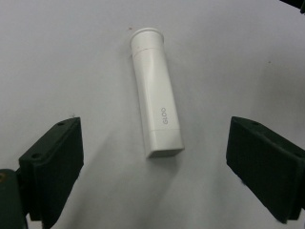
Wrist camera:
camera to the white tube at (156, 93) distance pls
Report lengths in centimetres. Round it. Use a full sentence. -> The estimated depth of the white tube at (156, 93) from the camera is 13 centimetres.
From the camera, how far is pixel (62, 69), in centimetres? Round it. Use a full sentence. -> Measured from the camera, pixel (62, 69) is 15 centimetres away.
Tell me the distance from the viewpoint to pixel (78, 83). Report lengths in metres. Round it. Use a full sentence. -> From the lens, pixel (78, 83) is about 0.15 metres away.
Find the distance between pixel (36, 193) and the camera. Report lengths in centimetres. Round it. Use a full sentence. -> The camera is separated from pixel (36, 193) by 6 centimetres.
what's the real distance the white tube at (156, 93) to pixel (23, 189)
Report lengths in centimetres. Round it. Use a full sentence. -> In the real scene, the white tube at (156, 93) and pixel (23, 189) are separated by 9 centimetres, point to point.
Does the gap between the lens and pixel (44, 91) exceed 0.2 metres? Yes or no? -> No
